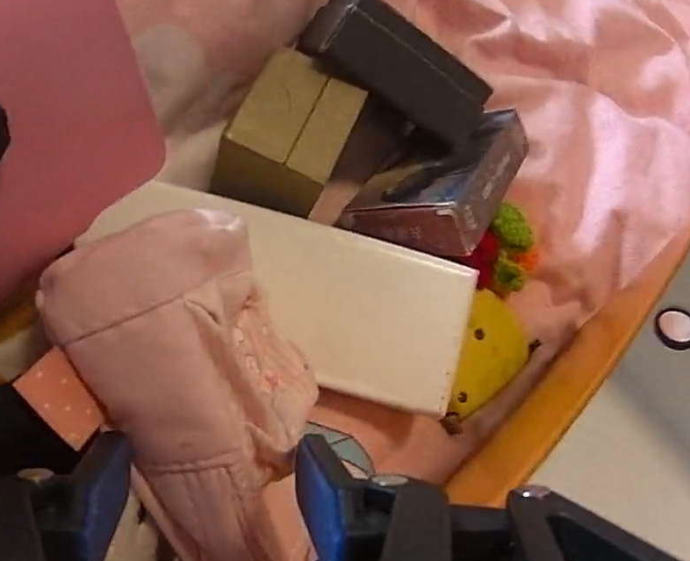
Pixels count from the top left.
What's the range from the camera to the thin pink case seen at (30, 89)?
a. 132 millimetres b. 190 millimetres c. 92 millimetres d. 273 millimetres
a. 132 millimetres
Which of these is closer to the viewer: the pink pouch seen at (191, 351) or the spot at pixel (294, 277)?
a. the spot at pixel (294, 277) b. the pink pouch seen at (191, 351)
b. the pink pouch seen at (191, 351)
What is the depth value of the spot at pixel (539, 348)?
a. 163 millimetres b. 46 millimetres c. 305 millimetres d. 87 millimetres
c. 305 millimetres
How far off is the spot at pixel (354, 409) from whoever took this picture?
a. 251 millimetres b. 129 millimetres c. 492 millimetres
a. 251 millimetres
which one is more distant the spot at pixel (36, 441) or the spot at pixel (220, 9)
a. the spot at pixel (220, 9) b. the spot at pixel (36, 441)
a. the spot at pixel (220, 9)
